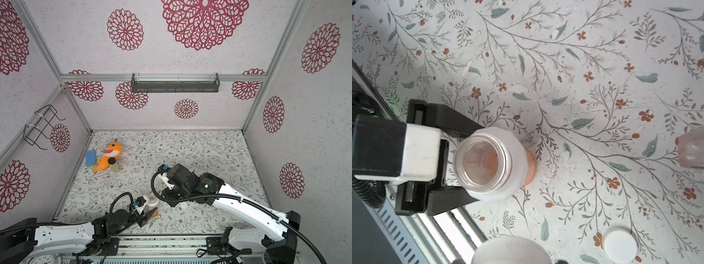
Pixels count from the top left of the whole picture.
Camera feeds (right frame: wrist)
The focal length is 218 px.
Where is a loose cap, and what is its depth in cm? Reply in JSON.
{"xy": [620, 244], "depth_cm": 27.4}
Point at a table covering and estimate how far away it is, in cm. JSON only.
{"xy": [640, 44], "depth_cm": 30.8}
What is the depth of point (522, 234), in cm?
31.7
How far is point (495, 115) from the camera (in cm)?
35.1
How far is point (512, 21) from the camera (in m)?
0.364
